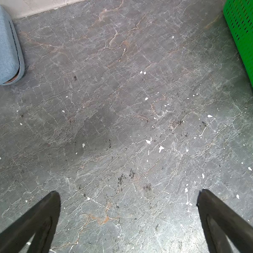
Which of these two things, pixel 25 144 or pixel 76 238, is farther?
pixel 25 144

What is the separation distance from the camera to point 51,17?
302mm

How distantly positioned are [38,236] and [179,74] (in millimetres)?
295

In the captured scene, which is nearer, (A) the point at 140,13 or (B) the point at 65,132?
(B) the point at 65,132

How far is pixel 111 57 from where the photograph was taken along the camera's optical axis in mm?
284

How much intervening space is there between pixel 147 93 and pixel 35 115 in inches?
8.08

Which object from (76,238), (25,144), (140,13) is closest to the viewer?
(76,238)

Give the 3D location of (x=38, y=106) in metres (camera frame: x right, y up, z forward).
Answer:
(-0.159, 0.034, 0.258)

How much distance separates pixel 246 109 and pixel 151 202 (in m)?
0.24

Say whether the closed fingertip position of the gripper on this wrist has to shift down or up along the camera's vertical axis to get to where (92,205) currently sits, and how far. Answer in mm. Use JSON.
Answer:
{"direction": "down", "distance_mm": 66}

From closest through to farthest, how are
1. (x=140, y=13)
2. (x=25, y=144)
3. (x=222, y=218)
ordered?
(x=222, y=218) → (x=25, y=144) → (x=140, y=13)

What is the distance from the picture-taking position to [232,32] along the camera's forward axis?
295 mm

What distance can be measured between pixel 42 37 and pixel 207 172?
1.308 ft

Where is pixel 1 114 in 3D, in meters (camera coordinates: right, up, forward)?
(-0.218, 0.020, 0.253)

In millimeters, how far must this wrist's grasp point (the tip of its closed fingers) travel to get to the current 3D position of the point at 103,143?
156

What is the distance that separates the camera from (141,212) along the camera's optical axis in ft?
0.74

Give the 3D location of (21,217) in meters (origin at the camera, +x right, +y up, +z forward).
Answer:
(-0.053, -0.043, 0.076)

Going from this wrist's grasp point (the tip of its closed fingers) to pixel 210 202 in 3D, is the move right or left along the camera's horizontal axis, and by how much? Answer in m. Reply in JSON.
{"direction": "right", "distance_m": 0.047}

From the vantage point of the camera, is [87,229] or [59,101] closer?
[87,229]

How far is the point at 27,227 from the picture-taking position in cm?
7.0

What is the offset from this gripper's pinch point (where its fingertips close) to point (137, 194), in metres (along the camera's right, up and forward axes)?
(0.017, -0.054, 0.134)

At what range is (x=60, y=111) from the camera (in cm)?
25.6

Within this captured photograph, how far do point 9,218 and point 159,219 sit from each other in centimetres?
22.3

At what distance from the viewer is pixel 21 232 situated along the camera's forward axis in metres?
0.07

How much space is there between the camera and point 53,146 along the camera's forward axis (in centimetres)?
24.3

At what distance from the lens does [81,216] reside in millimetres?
222

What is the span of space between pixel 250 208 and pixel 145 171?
0.18 meters
